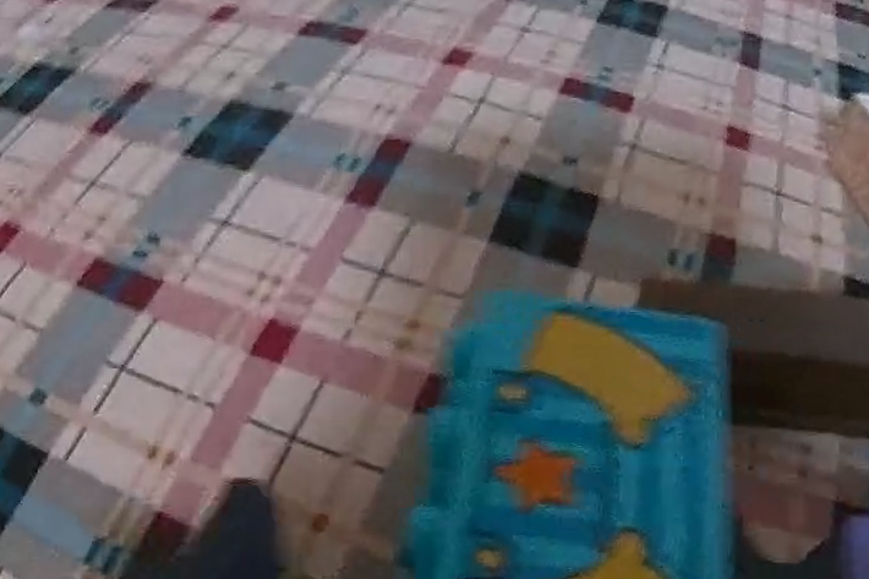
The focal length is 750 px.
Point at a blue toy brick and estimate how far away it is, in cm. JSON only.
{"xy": [564, 552], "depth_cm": 9.3}
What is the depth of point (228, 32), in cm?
22.1
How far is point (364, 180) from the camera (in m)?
0.179
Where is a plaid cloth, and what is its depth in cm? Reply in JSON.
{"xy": [163, 222], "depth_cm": 16.7}
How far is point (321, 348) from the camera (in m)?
0.148
